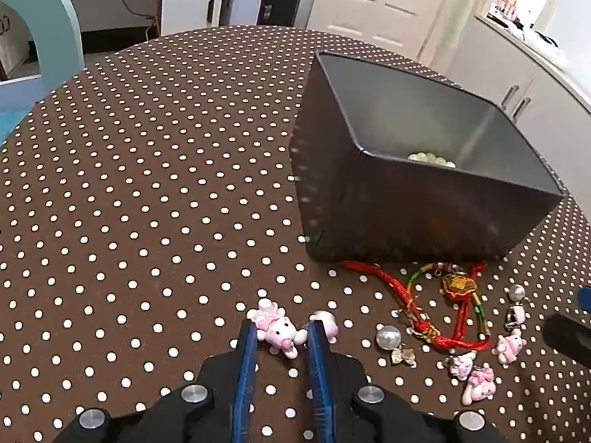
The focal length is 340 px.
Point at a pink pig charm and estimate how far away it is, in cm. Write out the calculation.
Location: (276, 329)
Edges: (254, 308), (296, 349)
Span in the image = sqrt((296 - 254)^2 + (349 - 308)^2) = 59 px
True span ≈ 2.5 cm
Depth = focal length * true span / span in the image = 340 * 2.5 / 59 = 14.4 cm
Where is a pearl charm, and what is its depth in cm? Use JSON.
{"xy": [388, 337], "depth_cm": 14.0}
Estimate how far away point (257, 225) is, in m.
0.171
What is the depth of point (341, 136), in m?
0.126
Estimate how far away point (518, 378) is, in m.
0.148
